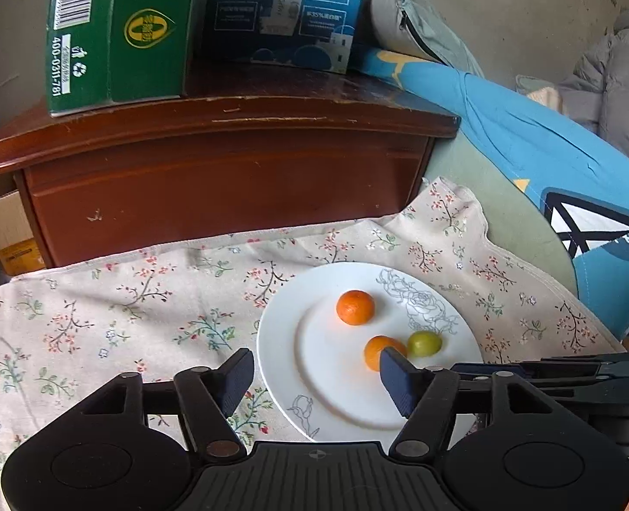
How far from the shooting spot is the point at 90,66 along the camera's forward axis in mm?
161

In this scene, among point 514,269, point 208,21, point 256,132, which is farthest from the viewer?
point 208,21

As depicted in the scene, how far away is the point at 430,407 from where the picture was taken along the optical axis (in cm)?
7.2

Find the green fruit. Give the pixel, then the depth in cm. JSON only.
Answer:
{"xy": [423, 344], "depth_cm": 25.0}

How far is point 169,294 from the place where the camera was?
0.906ft

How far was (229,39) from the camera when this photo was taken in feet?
1.336

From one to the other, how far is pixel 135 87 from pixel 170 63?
0.104 feet

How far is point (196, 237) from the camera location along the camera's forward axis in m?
0.317

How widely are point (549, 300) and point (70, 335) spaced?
18.00 inches

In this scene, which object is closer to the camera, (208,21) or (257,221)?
(257,221)

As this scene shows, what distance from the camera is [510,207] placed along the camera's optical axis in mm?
303

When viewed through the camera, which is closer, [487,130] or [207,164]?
[207,164]

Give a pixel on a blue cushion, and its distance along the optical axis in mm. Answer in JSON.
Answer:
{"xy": [557, 158], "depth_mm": 240}

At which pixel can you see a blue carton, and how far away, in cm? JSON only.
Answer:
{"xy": [282, 21], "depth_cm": 39.2}

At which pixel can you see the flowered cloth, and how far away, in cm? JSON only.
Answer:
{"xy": [100, 316], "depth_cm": 24.0}

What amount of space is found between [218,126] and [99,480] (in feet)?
0.809

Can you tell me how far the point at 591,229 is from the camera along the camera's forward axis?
21.9 centimetres

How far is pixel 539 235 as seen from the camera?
0.273m

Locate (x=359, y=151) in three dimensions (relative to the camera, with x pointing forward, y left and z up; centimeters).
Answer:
(33.3, -4.8, 11.1)

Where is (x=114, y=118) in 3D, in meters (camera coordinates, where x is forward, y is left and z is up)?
(0.191, 0.147, 0.104)

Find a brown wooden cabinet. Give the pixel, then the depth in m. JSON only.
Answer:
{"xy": [231, 167], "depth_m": 0.282}

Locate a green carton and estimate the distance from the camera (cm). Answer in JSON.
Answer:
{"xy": [113, 41], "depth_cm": 15.8}

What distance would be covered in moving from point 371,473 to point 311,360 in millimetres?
204
